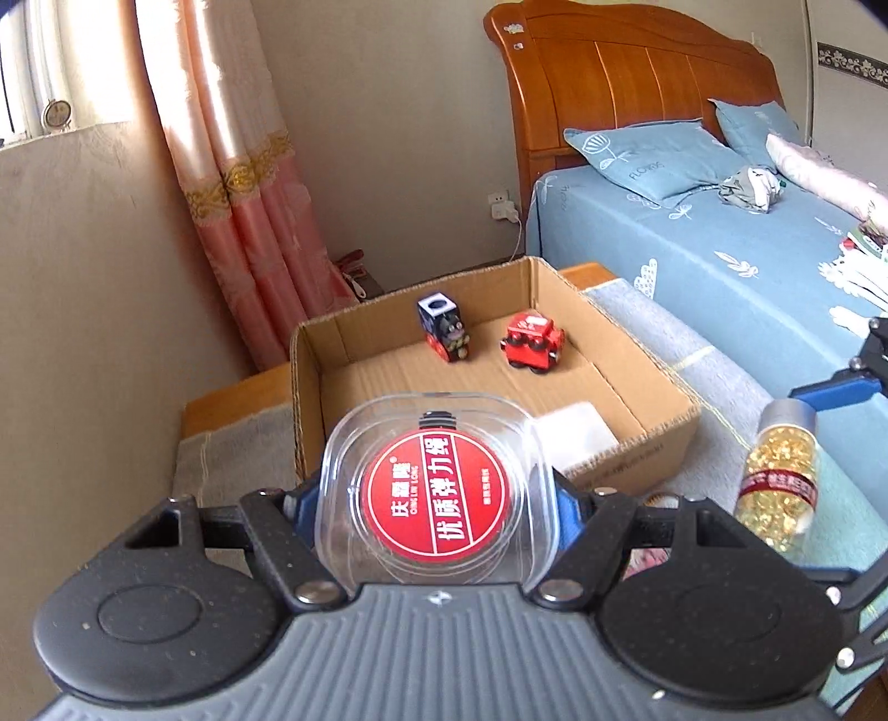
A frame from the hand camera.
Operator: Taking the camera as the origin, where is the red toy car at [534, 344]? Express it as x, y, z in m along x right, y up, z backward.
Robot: (0.081, 0.025, -0.344)
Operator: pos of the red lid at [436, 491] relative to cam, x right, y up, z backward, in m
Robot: (-0.001, -0.034, -0.115)
